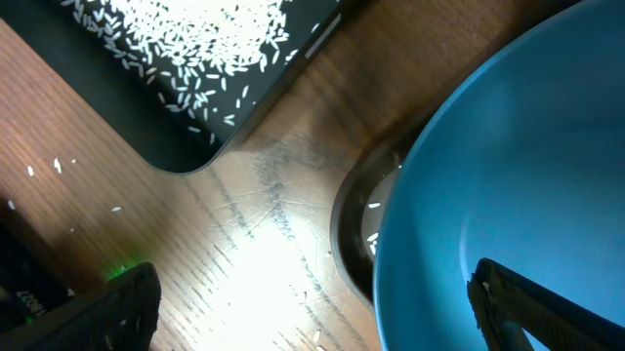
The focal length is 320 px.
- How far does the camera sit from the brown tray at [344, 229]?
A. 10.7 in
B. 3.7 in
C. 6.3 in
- C. 6.3 in
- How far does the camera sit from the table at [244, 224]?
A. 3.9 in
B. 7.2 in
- B. 7.2 in
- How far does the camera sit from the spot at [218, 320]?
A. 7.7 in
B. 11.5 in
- A. 7.7 in
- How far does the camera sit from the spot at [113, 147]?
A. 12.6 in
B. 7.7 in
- B. 7.7 in
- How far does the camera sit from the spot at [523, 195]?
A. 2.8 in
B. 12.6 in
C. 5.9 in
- C. 5.9 in
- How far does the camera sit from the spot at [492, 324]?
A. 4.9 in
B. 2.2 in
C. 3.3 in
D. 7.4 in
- C. 3.3 in
